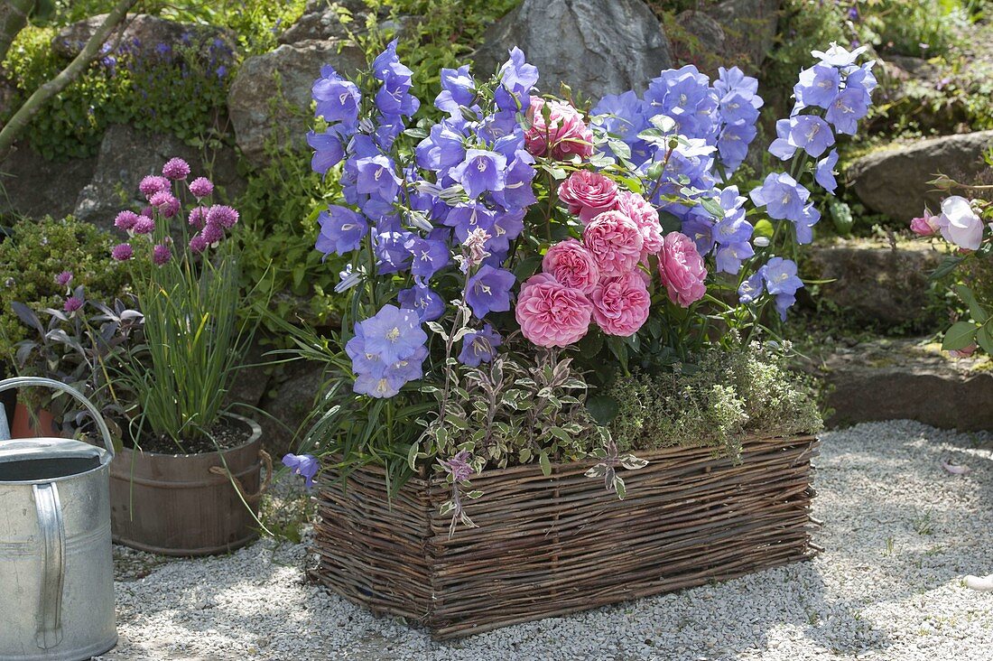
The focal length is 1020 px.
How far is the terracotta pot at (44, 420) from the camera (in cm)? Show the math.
Edge pixels: (11, 431), (57, 431)
Physical span ≈ 15.8 cm
Span in pixels = 57 − 11 = 46 px
Distance = focal length × physical span / span in pixels = 1020 × 15.8 / 46 = 350.3 cm
